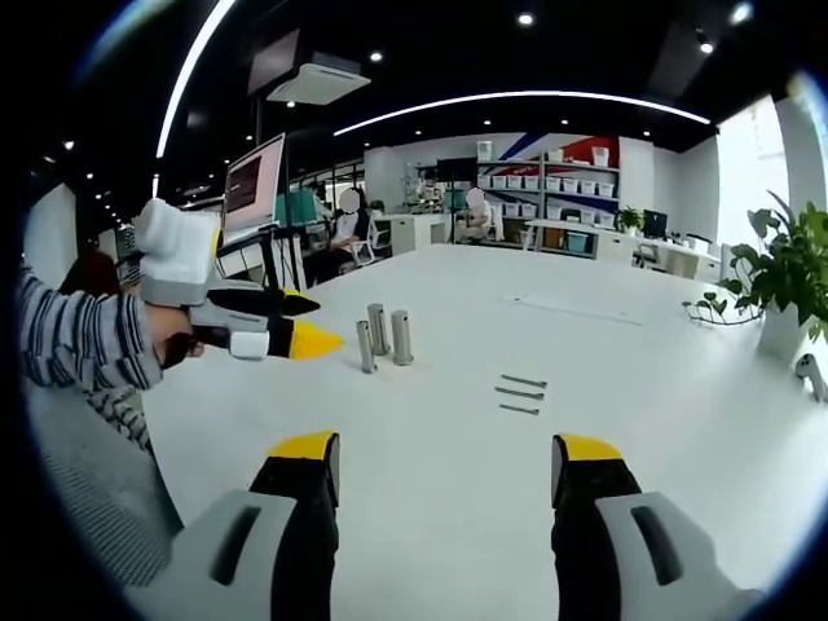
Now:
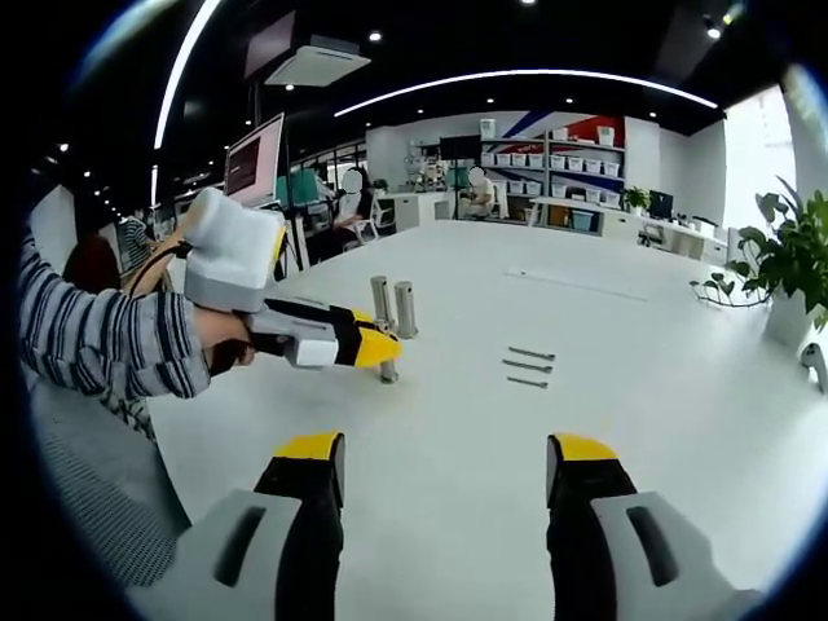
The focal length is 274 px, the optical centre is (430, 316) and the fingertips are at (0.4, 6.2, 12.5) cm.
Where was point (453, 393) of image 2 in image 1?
[447, 419]
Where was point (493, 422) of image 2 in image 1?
[486, 447]
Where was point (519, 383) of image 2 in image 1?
[511, 410]
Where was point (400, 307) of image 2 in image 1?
[396, 335]
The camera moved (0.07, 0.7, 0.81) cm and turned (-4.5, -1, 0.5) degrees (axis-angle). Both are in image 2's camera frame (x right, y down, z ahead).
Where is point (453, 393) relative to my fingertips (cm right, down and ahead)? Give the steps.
Same point in image 1: (447, 419)
Lens distortion: small
With the camera's turn undone = (447, 419) rotated by (4.5, 1, -0.5) degrees = (452, 395)
Shift in y = 395 - 393 = 2 px, too small to triangulate
Depth ≈ 23.7 cm
Right of the camera ≈ 2.0 cm
Down from the camera ≈ 6.9 cm
From the fingertips = (right, down, depth) - fingertips = (2.0, 6.9, 23.7) - (0.4, 6.2, 12.5) = (1.6, 0.7, 11.2) cm
Is that point where the fingertips would close? no
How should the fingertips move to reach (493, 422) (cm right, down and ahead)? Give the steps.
Same point in image 1: (486, 447)
Lens distortion: small
With the camera's turn undone = (486, 447) rotated by (4.5, 1, -0.5) degrees = (490, 421)
Shift in x = 490 - 493 = -3 px, too small to triangulate
Depth ≈ 20.4 cm
Right of the camera ≈ 5.0 cm
Down from the camera ≈ 8.5 cm
From the fingertips = (right, down, depth) - fingertips = (5.0, 8.5, 20.4) - (0.4, 6.2, 12.5) = (4.6, 2.3, 7.9) cm
Is that point where the fingertips would close? no
